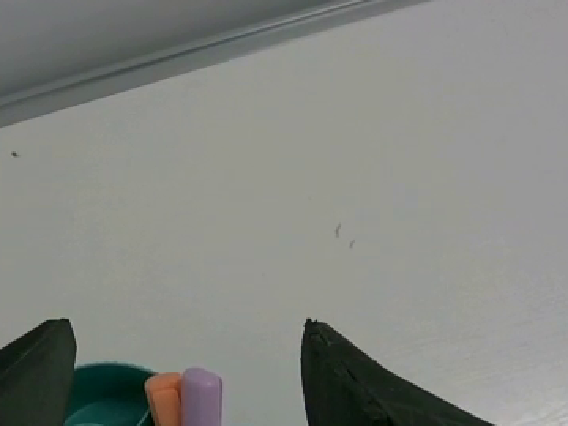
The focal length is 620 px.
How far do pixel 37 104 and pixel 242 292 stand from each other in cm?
31.1

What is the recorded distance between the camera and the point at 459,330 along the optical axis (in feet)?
1.566

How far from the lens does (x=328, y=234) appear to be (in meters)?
0.522

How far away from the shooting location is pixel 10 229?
1.747 feet

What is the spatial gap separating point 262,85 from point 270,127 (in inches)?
2.01

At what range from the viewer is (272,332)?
479mm

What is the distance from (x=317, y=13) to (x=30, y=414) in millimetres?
614

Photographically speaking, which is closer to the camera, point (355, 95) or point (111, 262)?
point (111, 262)

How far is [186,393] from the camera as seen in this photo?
32.8cm

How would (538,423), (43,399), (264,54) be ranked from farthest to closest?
1. (264,54)
2. (538,423)
3. (43,399)

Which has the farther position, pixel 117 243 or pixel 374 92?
pixel 374 92

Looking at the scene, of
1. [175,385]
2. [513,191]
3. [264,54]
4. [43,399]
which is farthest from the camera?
[264,54]

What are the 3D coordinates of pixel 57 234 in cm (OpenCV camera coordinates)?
(-20.0, 1.8, 52.8)

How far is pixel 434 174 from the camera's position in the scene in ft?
1.803

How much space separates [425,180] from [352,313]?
0.138 m

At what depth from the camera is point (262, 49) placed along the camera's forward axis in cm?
64.1

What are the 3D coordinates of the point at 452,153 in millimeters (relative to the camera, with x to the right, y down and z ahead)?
(143, -50, 560)

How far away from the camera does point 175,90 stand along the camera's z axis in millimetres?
608

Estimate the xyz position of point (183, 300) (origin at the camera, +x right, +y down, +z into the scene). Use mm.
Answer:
(-82, 71, 494)

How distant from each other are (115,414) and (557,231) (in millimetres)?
371

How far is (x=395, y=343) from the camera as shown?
473 mm

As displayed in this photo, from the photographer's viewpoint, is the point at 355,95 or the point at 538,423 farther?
the point at 355,95

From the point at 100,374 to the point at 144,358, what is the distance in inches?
3.38
